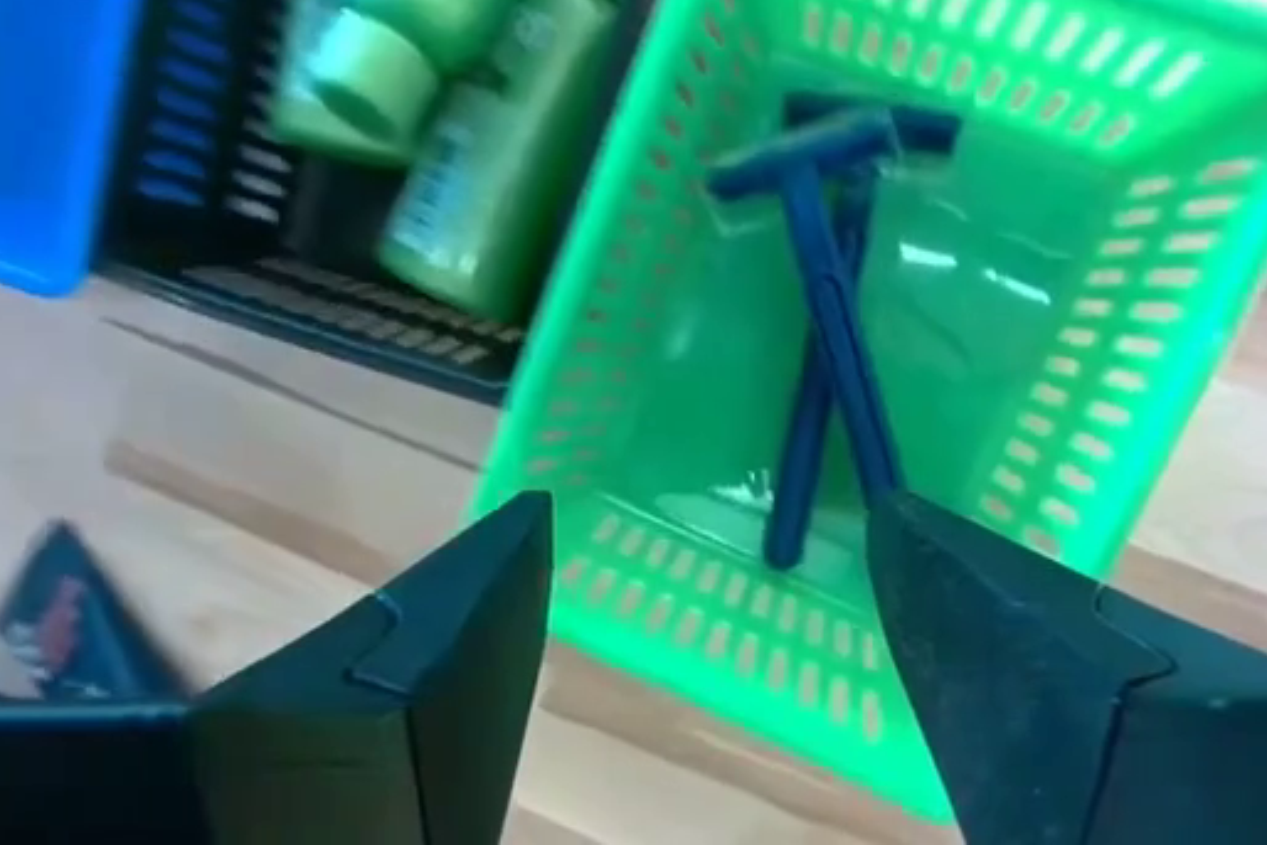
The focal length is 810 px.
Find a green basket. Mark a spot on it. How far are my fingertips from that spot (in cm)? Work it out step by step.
Where the fingertips would meet: at (732, 539), depth: about 10.9 cm
Green basket: at (1068, 262), depth: about 18.8 cm
Ahead = object depth - fingertip depth = 18.8 - 10.9 = 7.9 cm
Right of the fingertips: about 8.7 cm
Down from the fingertips: about -5.1 cm
Distance = sqrt(ahead^2 + right^2 + down^2) = sqrt(7.9^2 + 8.7^2 + (-5.1)^2) = 12.8 cm
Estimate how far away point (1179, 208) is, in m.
0.152
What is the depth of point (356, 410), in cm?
22.9
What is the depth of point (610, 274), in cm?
16.2
